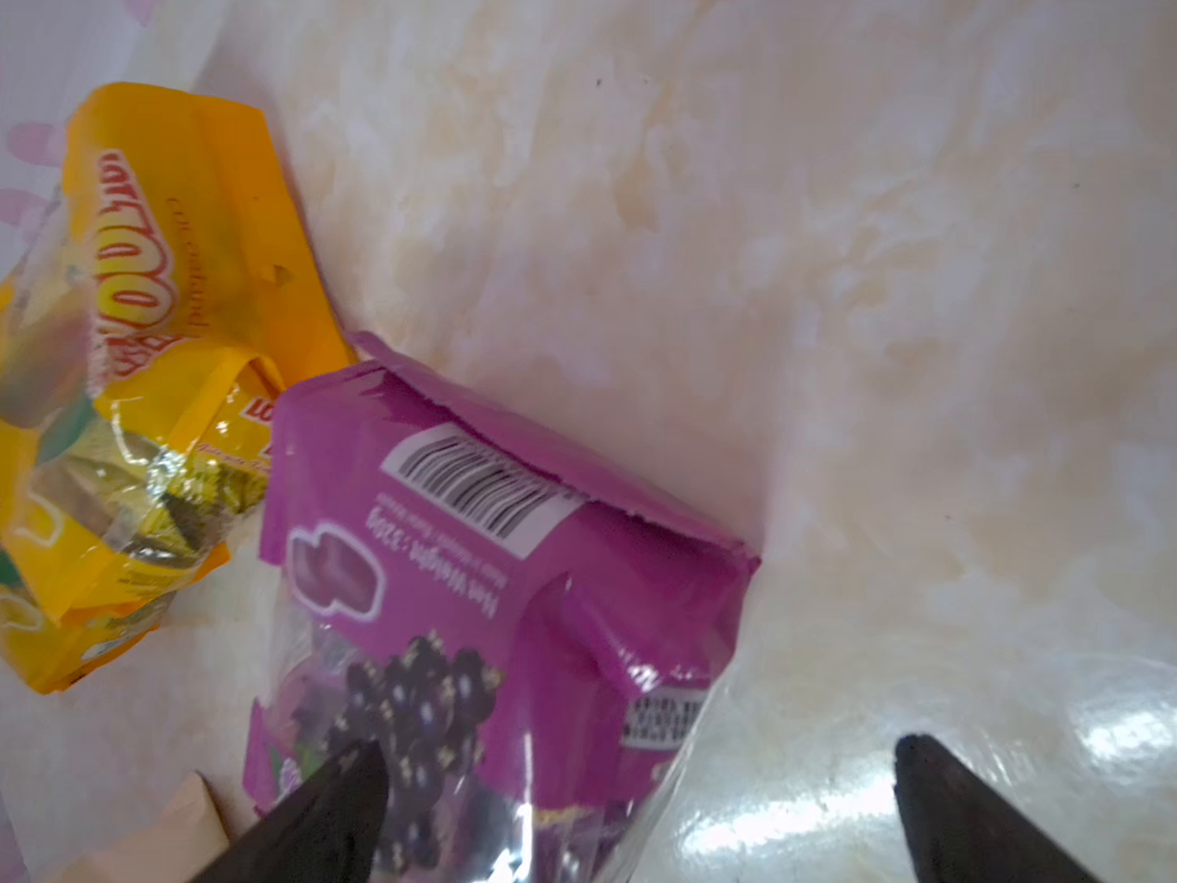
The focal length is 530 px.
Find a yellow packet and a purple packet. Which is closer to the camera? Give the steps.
Yellow packet: at (108, 381), depth ≈ 16.4 cm
Purple packet: at (507, 628), depth ≈ 11.4 cm
Comparison: 11.4 < 16.4
Closer to the camera: purple packet
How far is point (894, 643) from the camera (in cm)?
14.8
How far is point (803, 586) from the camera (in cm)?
15.8
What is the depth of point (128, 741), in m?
0.39
